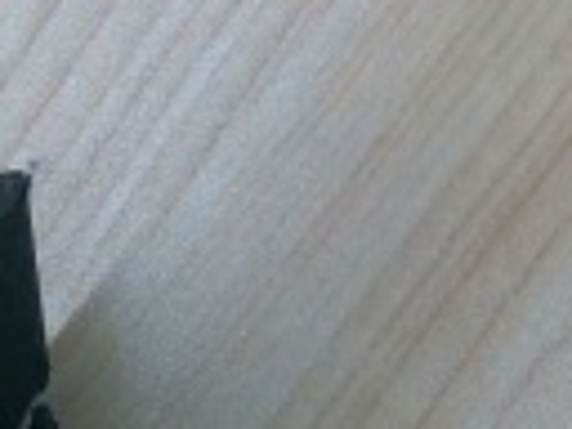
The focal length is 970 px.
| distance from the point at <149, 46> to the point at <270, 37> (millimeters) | 15 |
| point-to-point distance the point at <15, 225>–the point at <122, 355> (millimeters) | 23 |
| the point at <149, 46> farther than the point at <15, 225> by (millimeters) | 33 |
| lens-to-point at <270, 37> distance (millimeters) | 119 |
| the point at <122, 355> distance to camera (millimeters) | 104 |
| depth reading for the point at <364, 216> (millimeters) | 109 |
